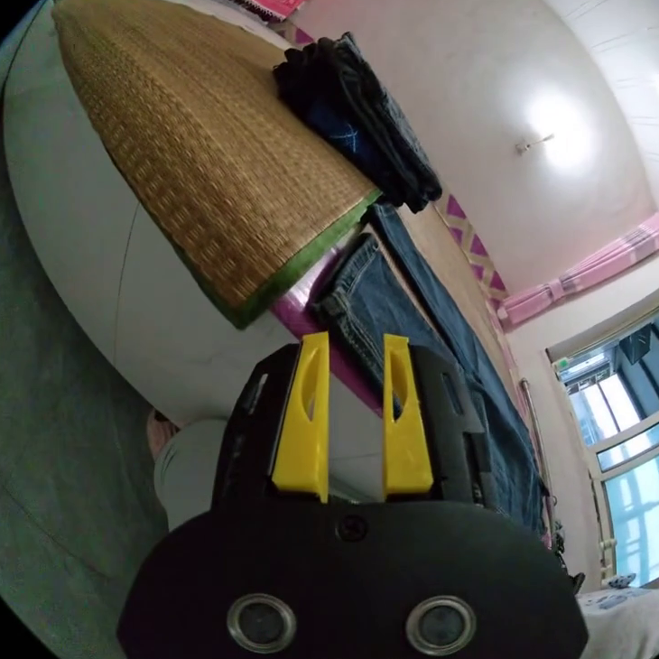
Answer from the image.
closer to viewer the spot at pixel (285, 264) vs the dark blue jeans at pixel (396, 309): The spot at pixel (285, 264)
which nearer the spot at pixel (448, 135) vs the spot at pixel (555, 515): The spot at pixel (555, 515)
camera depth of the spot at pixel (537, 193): 1681 millimeters
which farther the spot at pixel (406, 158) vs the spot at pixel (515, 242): The spot at pixel (515, 242)
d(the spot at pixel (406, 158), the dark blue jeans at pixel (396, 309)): 408 millimeters
